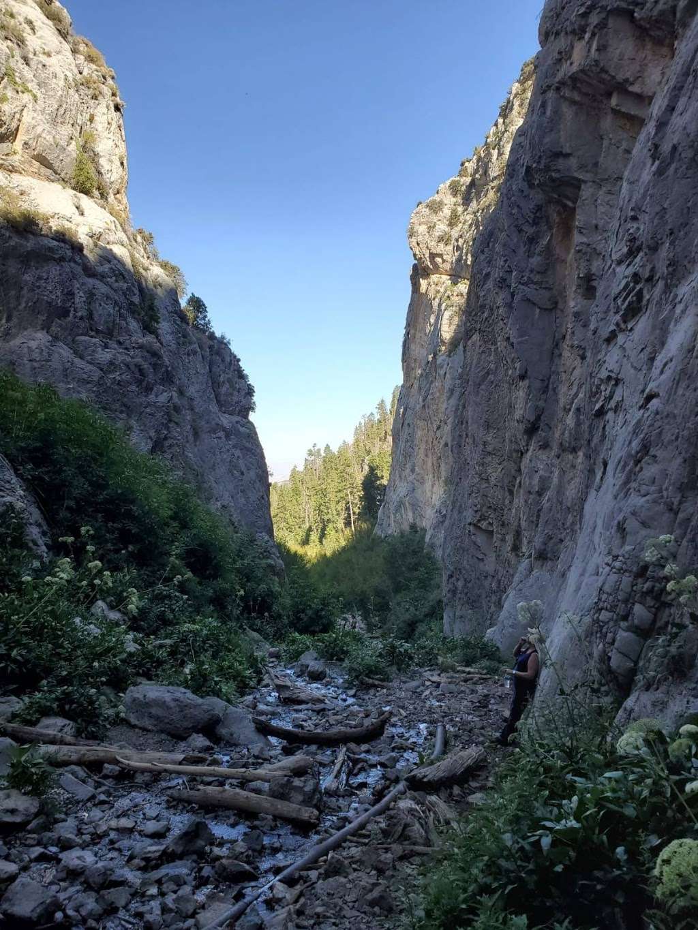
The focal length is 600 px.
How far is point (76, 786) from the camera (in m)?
5.234
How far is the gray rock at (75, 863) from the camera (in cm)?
418.8
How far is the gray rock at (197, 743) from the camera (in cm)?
680.9
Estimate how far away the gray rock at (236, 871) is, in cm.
424.6
